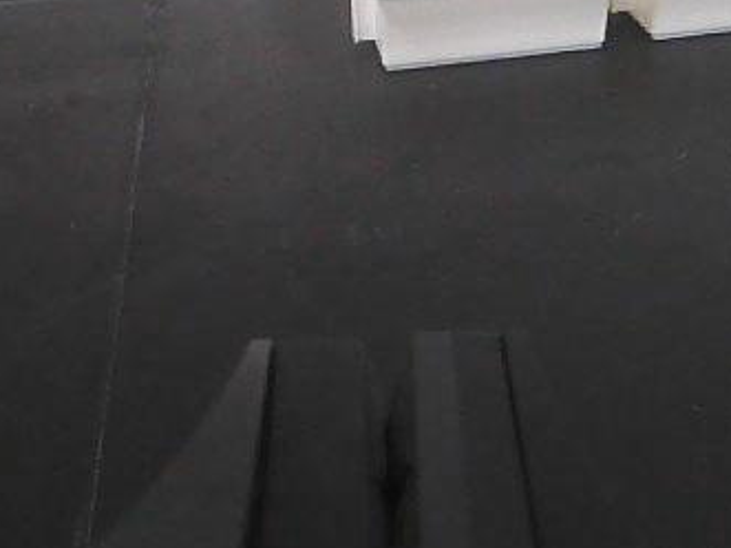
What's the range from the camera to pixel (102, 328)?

17.1 in

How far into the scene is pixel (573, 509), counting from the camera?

3.5 in

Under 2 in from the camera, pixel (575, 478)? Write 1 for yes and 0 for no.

0

